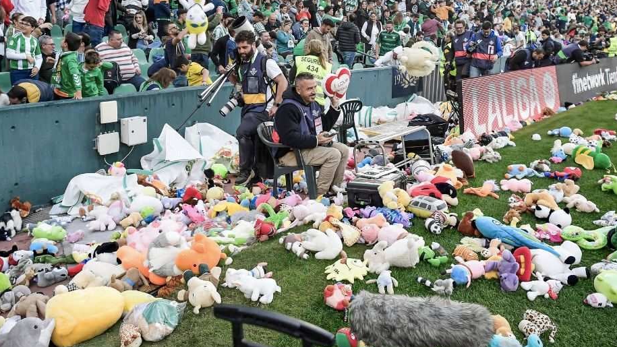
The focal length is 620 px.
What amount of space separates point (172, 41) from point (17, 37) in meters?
2.56

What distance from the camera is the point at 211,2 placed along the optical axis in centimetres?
1195

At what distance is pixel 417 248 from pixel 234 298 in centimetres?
151

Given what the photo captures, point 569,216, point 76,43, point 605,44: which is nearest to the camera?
point 569,216

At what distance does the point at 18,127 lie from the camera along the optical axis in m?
6.76

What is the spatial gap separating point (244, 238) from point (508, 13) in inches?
1107

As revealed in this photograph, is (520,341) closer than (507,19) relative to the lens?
Yes

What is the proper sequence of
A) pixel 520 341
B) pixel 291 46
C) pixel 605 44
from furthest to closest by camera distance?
pixel 605 44 > pixel 291 46 > pixel 520 341

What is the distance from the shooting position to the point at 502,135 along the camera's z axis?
10.0 m

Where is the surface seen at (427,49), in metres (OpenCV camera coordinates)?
(2.41, -2.52, 12.53)

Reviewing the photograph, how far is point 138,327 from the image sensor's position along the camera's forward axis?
159 inches

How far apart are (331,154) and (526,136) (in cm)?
507

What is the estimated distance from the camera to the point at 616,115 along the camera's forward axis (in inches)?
468

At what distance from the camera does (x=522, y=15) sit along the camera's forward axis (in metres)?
32.4

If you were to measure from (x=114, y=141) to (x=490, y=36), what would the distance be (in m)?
8.46

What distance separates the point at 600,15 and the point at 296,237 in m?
39.9

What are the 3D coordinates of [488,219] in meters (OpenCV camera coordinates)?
(1.58, 0.40, 5.42)

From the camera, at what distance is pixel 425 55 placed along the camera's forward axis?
11.9 metres

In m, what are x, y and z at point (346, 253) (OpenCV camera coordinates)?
(0.33, 0.69, 5.34)

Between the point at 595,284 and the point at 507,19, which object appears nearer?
the point at 595,284

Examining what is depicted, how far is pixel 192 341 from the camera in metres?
3.93

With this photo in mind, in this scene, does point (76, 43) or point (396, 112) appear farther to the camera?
point (396, 112)

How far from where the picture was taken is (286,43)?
1455cm
